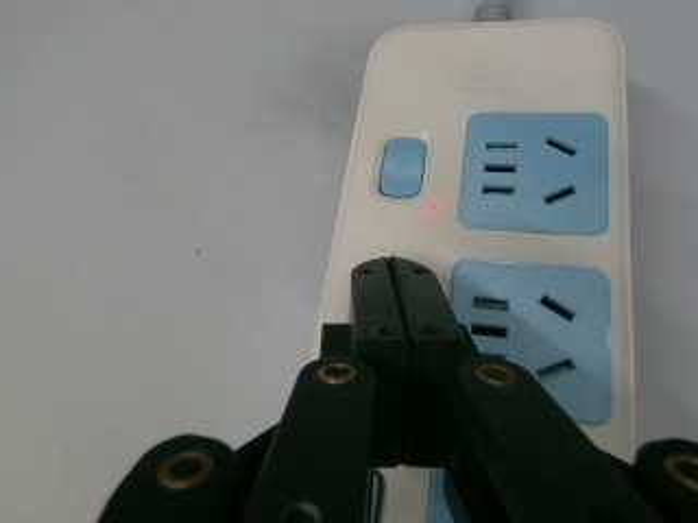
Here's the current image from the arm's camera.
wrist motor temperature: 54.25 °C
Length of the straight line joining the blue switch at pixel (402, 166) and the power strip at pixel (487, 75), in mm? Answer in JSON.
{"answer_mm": 36}

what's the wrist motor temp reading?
The wrist motor temperature reads 54.25 °C.

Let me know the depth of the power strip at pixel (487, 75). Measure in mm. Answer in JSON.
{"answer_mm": 131}

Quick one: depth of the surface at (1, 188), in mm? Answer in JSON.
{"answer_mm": 197}

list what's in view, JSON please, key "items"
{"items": ["power strip", "blue sockets", "blue switch", "red indicator light", "grey cable", "black gripper", "pale surface"]}

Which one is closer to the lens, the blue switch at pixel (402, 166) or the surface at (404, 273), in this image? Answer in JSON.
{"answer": "surface at (404, 273)"}

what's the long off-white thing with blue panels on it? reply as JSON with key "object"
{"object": "power strip"}

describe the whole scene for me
A white power strip with blue socket panels lies on a plain pale surface, with a grey cable coming out of its far end. A blue switch sits beside the top socket, with a small red light near it. The black gripper reaches in from the bottom of the view with its fingers closed, covering part of the strip.

